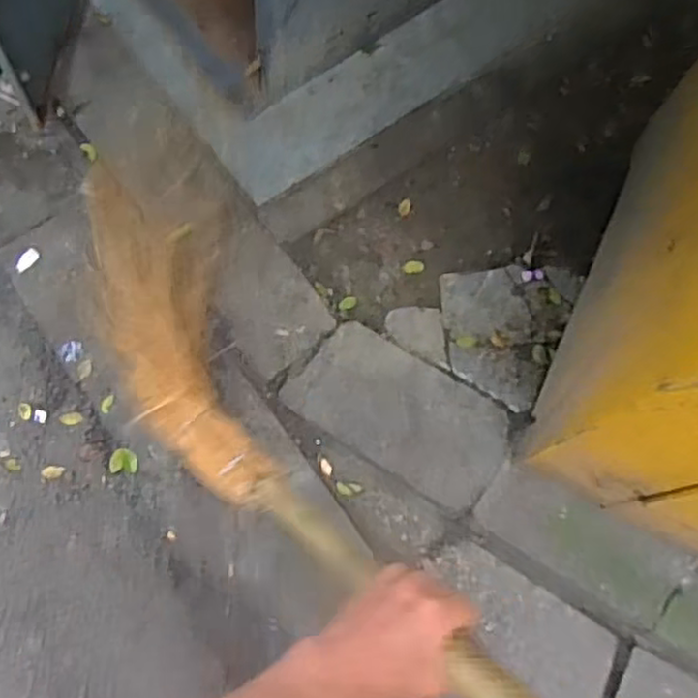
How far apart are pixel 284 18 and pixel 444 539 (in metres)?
1.004

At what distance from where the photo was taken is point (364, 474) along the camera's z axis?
133.5cm

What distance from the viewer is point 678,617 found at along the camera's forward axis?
50.25 inches

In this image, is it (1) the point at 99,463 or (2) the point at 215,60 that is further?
(2) the point at 215,60

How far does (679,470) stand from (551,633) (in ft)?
1.549

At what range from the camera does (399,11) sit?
1.488 m

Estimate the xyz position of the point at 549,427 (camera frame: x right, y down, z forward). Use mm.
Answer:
(295, 116, 1152)

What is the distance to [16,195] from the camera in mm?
1412

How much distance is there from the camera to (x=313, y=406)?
1334mm

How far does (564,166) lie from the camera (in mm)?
1503

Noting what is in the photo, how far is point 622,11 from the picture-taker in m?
1.628

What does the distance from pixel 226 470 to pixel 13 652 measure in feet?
2.099

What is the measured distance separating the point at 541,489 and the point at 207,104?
99.1 cm

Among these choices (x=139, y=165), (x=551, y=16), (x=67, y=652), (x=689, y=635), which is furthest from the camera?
(x=551, y=16)

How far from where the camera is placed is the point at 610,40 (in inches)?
63.66

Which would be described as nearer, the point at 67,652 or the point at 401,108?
the point at 67,652

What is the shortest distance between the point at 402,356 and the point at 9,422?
752 millimetres

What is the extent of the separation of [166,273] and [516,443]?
72.4 cm

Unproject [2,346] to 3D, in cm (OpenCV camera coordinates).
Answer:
(-69.3, -0.6, 130.0)

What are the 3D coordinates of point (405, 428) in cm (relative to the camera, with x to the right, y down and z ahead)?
(8.9, 14.0, 131.8)

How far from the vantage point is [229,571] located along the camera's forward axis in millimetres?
1237

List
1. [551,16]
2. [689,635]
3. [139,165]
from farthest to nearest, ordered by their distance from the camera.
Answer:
[551,16], [139,165], [689,635]
